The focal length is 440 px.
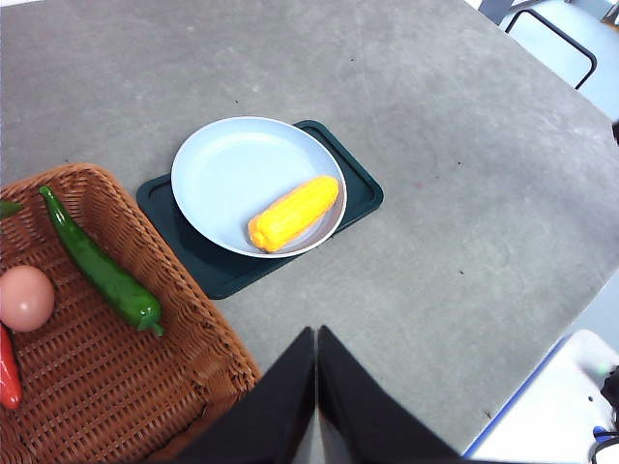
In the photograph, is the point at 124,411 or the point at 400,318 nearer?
the point at 124,411

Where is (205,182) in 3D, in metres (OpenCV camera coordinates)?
(-0.135, -0.061, 0.532)

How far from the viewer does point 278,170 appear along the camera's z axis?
57.0cm

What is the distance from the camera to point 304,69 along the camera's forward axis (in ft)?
2.296

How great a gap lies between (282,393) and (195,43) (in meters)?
0.690

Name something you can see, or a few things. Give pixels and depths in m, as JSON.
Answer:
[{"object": "green pepper", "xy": [98, 266], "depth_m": 0.405}, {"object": "basket", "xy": [88, 388], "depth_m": 0.371}, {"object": "corn", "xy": [295, 212], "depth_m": 0.504}]

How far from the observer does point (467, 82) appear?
30.97 inches

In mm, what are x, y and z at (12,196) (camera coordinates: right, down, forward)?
(-273, -32, 396)

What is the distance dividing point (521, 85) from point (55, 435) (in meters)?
0.875

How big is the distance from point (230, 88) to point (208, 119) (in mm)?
73

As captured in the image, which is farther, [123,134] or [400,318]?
[123,134]

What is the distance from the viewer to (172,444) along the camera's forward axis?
1.174 ft

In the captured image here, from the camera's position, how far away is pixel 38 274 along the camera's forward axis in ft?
1.241

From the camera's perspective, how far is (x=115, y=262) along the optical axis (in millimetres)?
419

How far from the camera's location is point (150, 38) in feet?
2.138

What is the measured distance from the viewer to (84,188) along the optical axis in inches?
17.04

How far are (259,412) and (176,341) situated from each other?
351 mm

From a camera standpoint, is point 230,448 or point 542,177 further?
point 542,177
